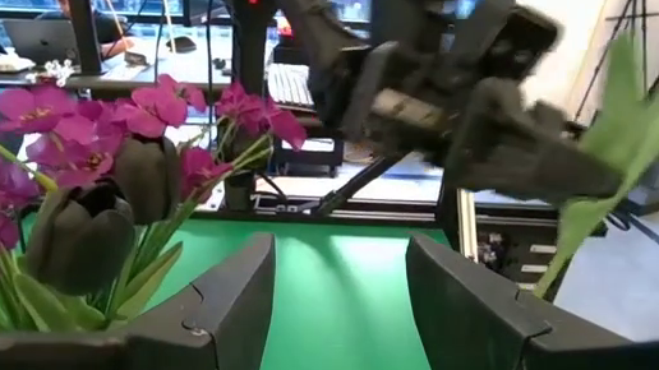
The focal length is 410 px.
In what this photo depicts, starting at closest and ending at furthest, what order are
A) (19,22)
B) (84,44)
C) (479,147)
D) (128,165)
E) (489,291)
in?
1. (489,291)
2. (128,165)
3. (479,147)
4. (84,44)
5. (19,22)

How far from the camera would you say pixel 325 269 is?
62.1cm

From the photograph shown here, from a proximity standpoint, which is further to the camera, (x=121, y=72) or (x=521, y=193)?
(x=121, y=72)

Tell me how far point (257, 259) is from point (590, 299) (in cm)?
235.1

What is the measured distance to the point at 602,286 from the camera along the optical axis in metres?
2.097

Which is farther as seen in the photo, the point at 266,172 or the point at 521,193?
the point at 266,172

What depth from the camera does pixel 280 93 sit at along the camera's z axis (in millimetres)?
1048

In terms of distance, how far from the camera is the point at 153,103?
202 millimetres

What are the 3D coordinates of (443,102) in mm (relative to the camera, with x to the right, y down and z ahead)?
(66, -48, 245)

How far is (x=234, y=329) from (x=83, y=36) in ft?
3.753

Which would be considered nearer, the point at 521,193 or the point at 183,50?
the point at 521,193

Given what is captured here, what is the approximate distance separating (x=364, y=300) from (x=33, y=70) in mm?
1998

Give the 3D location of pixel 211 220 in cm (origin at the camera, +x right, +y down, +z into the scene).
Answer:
(-20.7, 6.1, 71.3)

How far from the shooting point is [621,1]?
3253mm

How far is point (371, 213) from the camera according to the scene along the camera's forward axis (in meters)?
0.746

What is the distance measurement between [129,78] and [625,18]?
3780 mm

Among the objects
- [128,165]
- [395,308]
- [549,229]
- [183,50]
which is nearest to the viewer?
[128,165]

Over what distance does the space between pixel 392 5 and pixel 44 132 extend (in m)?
0.228

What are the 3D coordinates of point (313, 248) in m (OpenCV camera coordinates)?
(-0.027, 0.101, 0.666)

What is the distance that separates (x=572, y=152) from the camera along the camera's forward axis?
8.17 inches

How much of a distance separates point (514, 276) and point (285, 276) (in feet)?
1.468

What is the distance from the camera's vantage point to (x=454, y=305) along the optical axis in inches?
3.12

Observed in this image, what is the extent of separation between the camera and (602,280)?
214.8 centimetres
